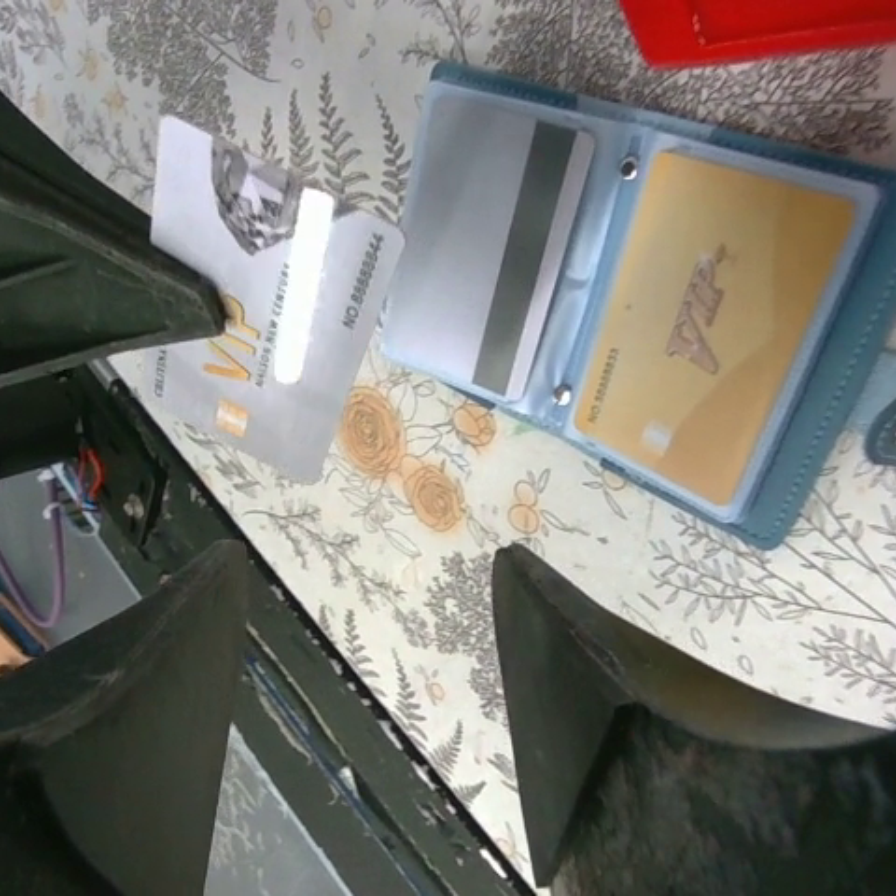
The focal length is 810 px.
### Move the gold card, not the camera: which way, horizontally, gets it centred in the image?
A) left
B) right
A) left

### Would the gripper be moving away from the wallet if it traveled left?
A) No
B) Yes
B) Yes

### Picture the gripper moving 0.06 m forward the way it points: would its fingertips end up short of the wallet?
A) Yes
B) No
A) Yes

